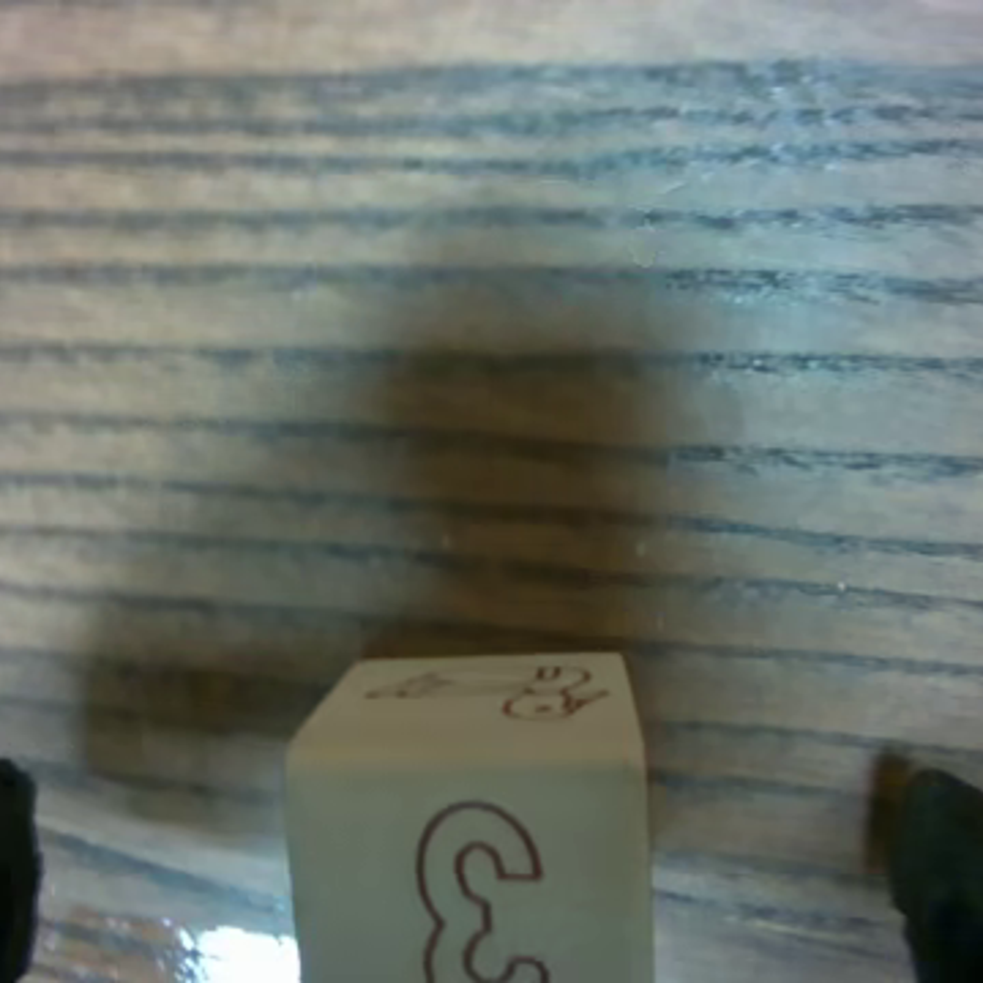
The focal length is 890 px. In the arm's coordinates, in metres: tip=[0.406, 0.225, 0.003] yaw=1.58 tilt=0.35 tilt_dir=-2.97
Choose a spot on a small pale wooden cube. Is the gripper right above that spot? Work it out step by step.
Small pale wooden cube: at (465, 765)
Going straight down, the gripper lands at: (481, 812)
Gap right in the image ≈ 0.000 m
Gap up in the image ≈ 0.014 m
Image right, in the arm's axes = (cos(yaw), sin(yaw)) = (cos(1.58), sin(1.58)) = (-0.009, 1.000)
Image up, in the arm's axes = (-sin(yaw), cos(yaw)) = (-1.000, -0.009)
Move = gap right · image right + gap up · image up = 0.000 · (-0.009, 1.000) + 0.014 · (-1.000, -0.009) = (-0.014, 0.000) m
Goal = tip + move = (0.406, 0.225) + (-0.014, 0.000) = (0.392, 0.225) m
Length of the move = √((-0.014)² + 0.000²) = 0.014 m
Lined up (within 0.02 m)? 0.014 < 0.02, so yes
